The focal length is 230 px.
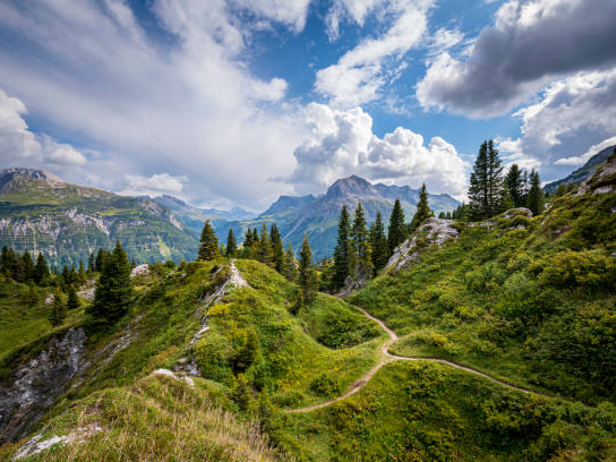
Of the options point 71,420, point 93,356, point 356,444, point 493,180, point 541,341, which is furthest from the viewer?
point 493,180

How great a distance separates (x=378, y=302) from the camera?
33.4 metres

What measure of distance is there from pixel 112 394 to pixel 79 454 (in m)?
3.66

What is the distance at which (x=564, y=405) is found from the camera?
11678 millimetres

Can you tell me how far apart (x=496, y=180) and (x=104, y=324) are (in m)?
70.0

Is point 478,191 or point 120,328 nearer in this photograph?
point 120,328

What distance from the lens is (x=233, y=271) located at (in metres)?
29.1

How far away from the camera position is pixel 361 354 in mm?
20157

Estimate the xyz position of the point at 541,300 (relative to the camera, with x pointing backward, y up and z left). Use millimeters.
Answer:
(-17568, -5490, -18211)

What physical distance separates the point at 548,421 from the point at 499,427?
2.21 meters

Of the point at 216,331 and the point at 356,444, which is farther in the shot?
the point at 216,331

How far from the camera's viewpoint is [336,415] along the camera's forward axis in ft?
47.5

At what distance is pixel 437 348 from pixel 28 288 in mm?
98165

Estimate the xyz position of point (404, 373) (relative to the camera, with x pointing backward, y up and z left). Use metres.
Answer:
(-16.72, -10.47, -7.11)

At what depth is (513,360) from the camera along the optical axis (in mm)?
15591

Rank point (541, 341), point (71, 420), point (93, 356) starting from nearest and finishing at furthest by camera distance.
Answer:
point (71, 420), point (541, 341), point (93, 356)

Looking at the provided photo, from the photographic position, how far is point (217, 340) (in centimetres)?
1790

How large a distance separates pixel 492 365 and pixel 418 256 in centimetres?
2366

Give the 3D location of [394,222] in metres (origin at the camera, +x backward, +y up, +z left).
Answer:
(-55.36, 1.83, -20.99)

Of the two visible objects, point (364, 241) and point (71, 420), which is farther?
point (364, 241)

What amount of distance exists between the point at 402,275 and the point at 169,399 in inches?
1308

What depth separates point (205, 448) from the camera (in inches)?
295

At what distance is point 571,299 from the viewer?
53.2ft
